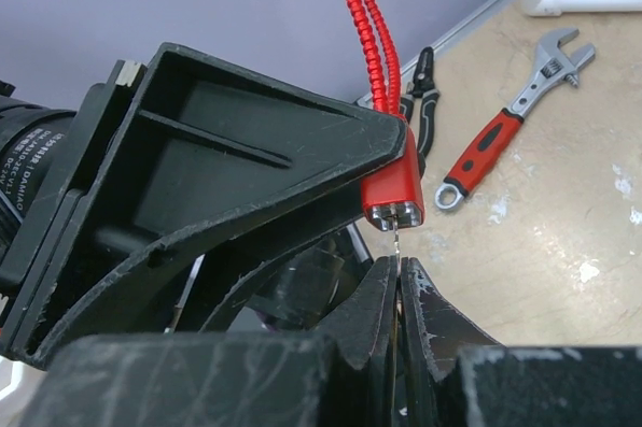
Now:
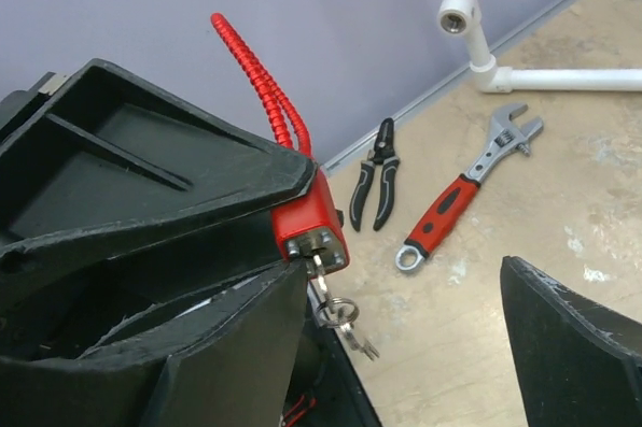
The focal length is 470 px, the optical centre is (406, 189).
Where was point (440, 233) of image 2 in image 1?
[480, 171]
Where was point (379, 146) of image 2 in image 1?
[418, 78]
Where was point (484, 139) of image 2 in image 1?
[529, 69]
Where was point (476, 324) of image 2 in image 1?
[515, 264]
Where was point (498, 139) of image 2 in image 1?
[544, 69]
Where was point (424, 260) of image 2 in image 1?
[464, 199]
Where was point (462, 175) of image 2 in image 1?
[505, 110]
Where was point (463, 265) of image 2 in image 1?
[504, 204]
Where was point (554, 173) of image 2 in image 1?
[604, 107]
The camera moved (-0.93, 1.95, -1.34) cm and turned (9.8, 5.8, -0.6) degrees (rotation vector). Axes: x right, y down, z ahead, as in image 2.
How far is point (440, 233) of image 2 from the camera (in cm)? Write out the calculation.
In image 1: (480, 171)
Lens distortion: small
Without the rotation = (480, 171) rotated by (-9.8, -5.8, 0.6) degrees = (432, 252)
Parallax in y = 252 - 233 = 19 px
Pixels from centre = 252 - 189 = 63 px
Depth = (focal length * move down - pixels from centre * move ahead) / parallax = (470 * 1.95 - 63 * (-1.34)) / 19 = (916.5 - (-84.42)) / 19 = 1000.92 / 19 = 52.7 cm
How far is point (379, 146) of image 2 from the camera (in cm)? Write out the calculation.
In image 1: (418, 78)
Lens distortion: small
Without the rotation = (418, 78) rotated by (-9.8, -5.8, 0.6) degrees = (371, 160)
Parallax in y = 160 - 146 = 14 px
Pixels from centre = 160 - 189 = -29 px
Depth = (focal length * move down - pixels from centre * move ahead) / parallax = (470 * 1.95 - (-29) * (-1.34)) / 14 = (916.5 - 38.86) / 14 = 877.64 / 14 = 62.7 cm
